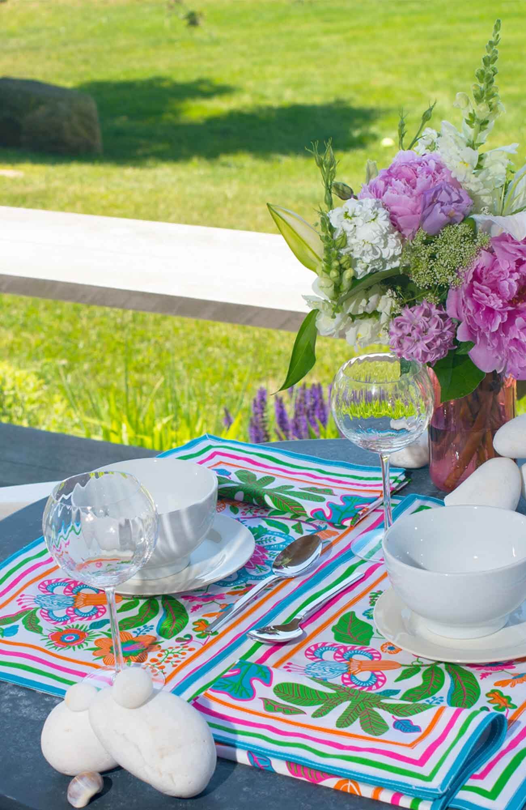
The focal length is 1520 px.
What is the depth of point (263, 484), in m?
1.692
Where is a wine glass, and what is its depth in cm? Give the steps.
Position in the image: (102, 541)
Endpoints: (92, 473), (111, 682)
Size in pixels = √((111 − 92)² + (682 − 473)²) = 210 px
True size ≈ 18.3 cm
Depth = focal length × true size / size in pixels = 1520 × 18.3 / 210 = 132.5 cm
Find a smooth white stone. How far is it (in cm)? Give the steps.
Position in the image: (157, 742)
Endpoints: (92, 703), (212, 772)
Size in pixels = √((212 − 92)² + (772 − 703)²) = 138 px
True size ≈ 10.8 cm
Depth = focal length × true size / size in pixels = 1520 × 10.8 / 138 = 119.0 cm
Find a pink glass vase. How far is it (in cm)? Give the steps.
Position in the image: (467, 429)
Endpoints: (433, 482), (503, 374)
Size in pixels = √((503 − 433)² + (482 − 374)²) = 129 px
True size ≈ 13.8 cm
Depth = focal length × true size / size in pixels = 1520 × 13.8 / 129 = 162.6 cm
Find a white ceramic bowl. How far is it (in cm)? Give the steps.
Position in the image: (174, 508)
Endpoints: (169, 456), (177, 571)
Size in pixels = √((177 − 169)² + (571 − 456)²) = 115 px
True size ≈ 11.2 cm
Depth = focal length × true size / size in pixels = 1520 × 11.2 / 115 = 148.0 cm
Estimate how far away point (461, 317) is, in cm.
147.1
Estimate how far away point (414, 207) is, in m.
1.461
